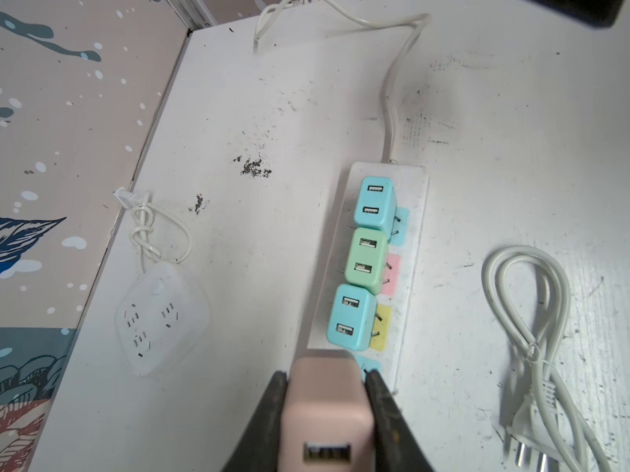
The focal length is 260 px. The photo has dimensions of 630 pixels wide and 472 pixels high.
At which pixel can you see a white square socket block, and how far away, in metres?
[162,315], 0.301 metres

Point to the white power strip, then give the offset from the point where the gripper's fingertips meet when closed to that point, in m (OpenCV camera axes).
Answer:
[412,229], offset (0.084, -0.055, 0.138)

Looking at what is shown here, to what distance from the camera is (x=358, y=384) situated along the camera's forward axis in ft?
0.259

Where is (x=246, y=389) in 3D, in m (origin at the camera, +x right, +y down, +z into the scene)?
(-0.069, 0.146, 0.276)

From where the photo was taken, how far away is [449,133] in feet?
0.913

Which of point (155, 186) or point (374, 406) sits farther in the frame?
point (155, 186)

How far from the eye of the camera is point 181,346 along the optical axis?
0.972 feet

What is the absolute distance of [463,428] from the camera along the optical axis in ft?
0.671

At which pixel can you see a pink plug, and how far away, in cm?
[327, 408], 6.8 cm

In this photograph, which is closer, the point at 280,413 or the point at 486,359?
the point at 280,413

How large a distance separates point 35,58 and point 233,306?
402 millimetres

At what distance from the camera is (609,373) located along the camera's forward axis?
0.186m

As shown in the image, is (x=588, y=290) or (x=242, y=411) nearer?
(x=588, y=290)

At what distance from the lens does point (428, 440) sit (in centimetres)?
21.0

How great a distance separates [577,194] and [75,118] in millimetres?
619

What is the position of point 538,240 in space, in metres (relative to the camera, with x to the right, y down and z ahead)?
(0.195, 0.003, 0.223)

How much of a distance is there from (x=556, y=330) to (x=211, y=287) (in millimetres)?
334

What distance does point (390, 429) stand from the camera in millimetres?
67

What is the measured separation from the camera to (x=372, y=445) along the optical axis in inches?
2.68

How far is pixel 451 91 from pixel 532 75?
0.254ft
